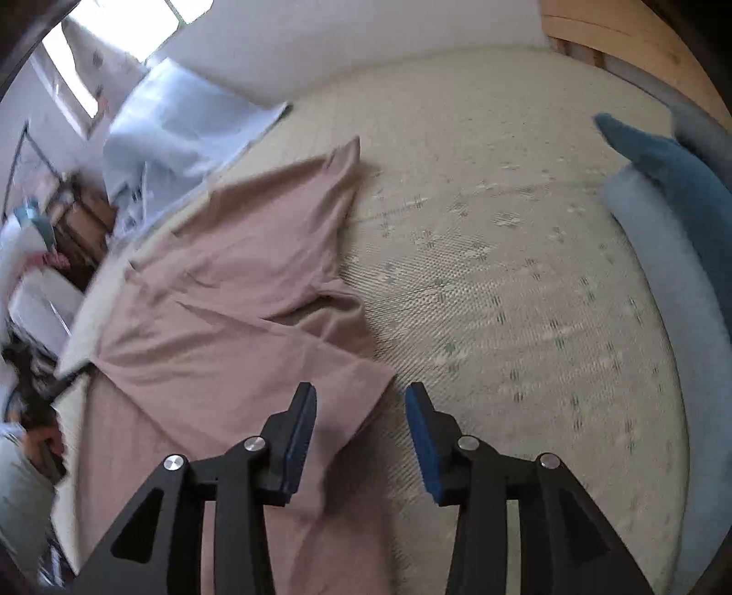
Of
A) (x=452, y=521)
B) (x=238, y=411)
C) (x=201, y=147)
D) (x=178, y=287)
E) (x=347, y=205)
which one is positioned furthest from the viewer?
(x=201, y=147)

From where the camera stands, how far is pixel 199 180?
54.4 centimetres

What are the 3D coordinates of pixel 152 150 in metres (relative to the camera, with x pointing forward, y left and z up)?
(0.530, 0.592, 0.468)

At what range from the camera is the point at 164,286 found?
319mm

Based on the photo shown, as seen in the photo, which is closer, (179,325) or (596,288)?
(596,288)

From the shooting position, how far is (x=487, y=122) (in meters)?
0.27

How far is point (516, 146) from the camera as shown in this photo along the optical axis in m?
0.23

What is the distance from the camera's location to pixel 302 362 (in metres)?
0.17

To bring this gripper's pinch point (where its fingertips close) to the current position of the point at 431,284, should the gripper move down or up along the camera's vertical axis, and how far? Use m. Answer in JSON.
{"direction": "up", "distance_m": 0.057}

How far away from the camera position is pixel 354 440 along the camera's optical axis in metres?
0.15

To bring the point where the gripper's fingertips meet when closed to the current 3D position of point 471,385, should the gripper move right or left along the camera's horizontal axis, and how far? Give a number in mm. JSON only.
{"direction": "right", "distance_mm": 61}

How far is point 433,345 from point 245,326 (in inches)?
5.67

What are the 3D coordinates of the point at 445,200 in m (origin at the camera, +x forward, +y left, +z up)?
(0.223, -0.074, 0.100)

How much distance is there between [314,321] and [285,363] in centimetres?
3.4

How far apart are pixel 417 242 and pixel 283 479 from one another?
0.612ft

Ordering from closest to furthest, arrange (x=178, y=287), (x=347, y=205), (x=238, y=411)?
(x=238, y=411), (x=347, y=205), (x=178, y=287)

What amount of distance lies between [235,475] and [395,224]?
21.4cm

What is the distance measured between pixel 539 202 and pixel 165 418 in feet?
1.25

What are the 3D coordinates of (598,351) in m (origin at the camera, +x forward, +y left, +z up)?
(0.122, -0.141, -0.022)

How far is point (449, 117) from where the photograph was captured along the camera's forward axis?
30.3 cm

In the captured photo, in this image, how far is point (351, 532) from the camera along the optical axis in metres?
0.12

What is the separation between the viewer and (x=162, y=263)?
38.3 cm

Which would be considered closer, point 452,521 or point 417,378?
point 452,521

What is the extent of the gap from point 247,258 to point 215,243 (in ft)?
0.34

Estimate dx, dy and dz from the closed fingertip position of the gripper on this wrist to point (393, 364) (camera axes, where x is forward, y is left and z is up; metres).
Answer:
(0.040, -0.019, 0.007)

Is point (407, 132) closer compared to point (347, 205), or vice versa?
point (347, 205)

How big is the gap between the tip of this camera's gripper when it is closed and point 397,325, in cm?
6.4
